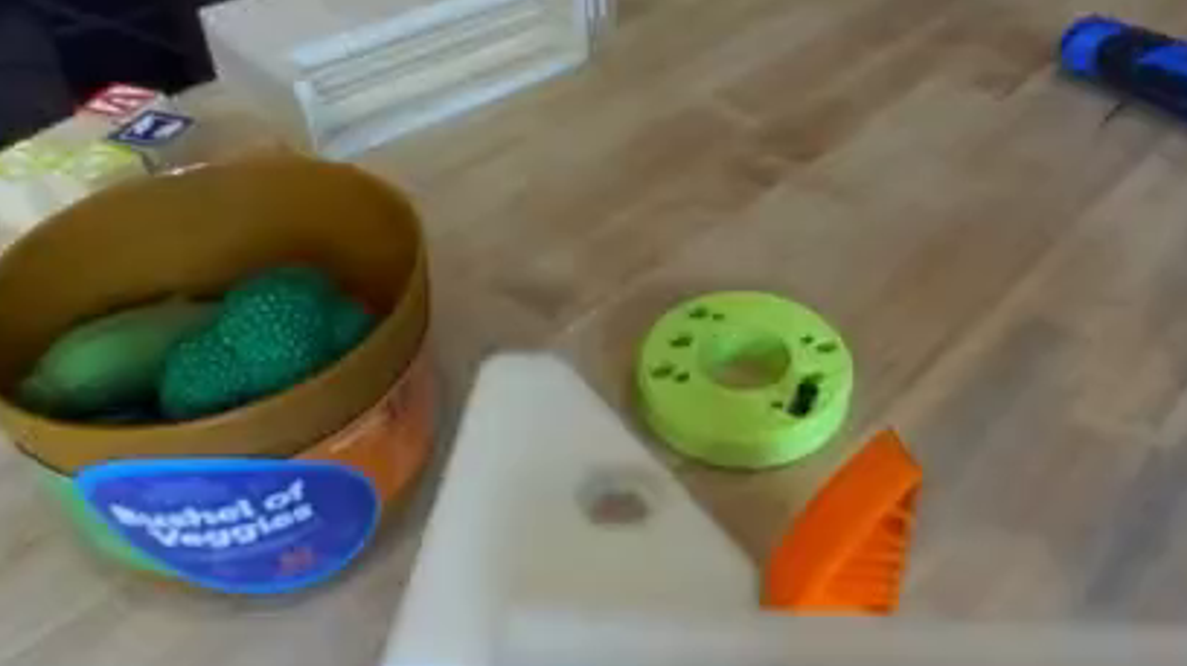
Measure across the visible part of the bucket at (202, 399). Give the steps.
Physical size ≈ 14.7 cm
Edges: (185, 174), (209, 589)
Size in pixels = √((209 - 185)² + (589 - 174)²) = 416 px
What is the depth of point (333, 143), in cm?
56.8
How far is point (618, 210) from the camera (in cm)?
54.2
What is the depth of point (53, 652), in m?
0.338
